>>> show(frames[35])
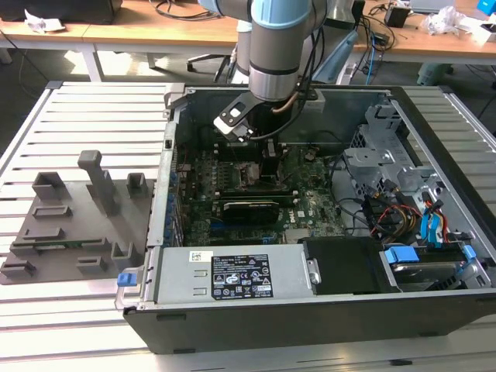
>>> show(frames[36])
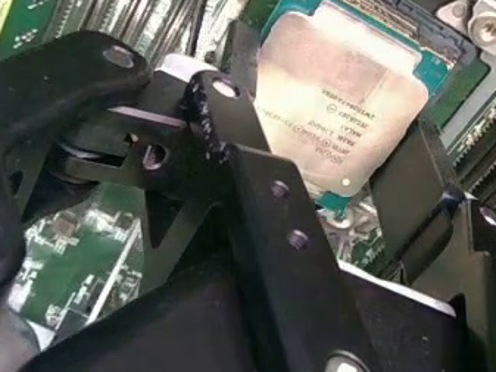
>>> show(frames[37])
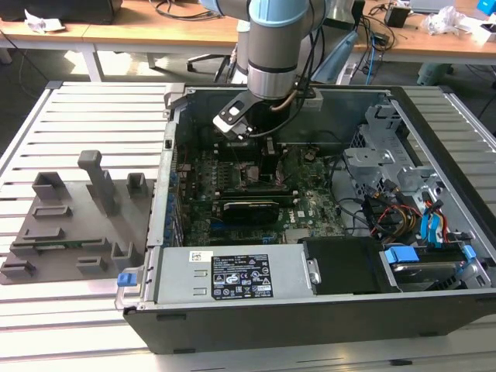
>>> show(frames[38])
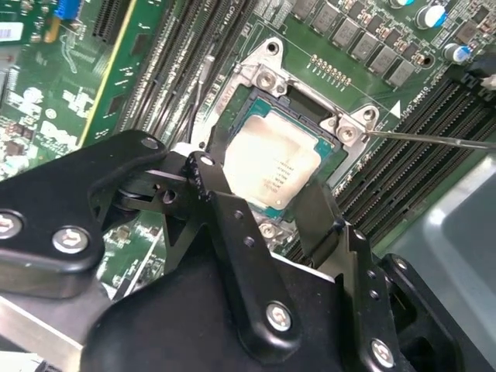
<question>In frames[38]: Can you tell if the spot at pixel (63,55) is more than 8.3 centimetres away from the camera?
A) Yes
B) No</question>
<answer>A)</answer>
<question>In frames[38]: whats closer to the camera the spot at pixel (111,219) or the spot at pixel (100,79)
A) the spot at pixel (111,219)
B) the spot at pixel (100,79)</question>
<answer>A)</answer>
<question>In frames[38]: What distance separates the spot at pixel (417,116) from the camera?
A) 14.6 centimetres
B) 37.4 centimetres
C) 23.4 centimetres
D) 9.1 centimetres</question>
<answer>A)</answer>
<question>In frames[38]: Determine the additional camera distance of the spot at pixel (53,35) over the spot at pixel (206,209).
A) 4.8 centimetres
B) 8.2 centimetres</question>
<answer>A)</answer>
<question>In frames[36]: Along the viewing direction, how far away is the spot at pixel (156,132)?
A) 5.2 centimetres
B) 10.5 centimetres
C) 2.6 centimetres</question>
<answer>B)</answer>
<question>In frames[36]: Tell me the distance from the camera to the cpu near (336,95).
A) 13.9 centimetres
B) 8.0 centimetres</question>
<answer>A)</answer>
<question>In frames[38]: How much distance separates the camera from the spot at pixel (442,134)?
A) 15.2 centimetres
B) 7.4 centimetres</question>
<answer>A)</answer>
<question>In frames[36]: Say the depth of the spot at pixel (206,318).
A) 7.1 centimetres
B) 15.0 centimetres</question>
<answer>A)</answer>
